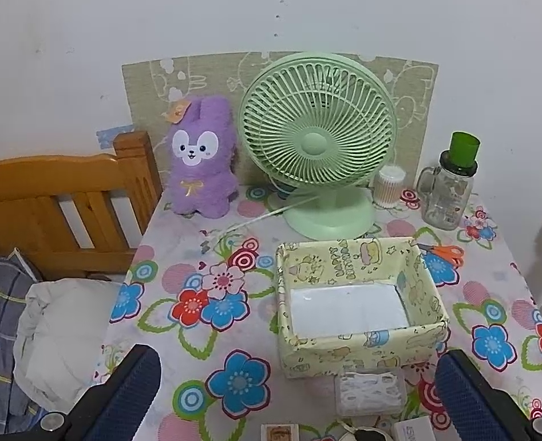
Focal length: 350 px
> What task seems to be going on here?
Possibly putting small items into a box
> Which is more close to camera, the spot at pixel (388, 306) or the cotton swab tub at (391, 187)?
The spot at pixel (388, 306).
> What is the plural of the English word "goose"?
Geese
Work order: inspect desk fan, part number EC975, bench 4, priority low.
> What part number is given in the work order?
EC975
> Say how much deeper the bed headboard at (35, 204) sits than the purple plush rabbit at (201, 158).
0.147 m.
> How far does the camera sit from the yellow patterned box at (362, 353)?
0.372 m.
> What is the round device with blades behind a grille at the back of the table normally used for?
It is used to blow air and keep people cool.
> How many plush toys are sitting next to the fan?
One plush toy
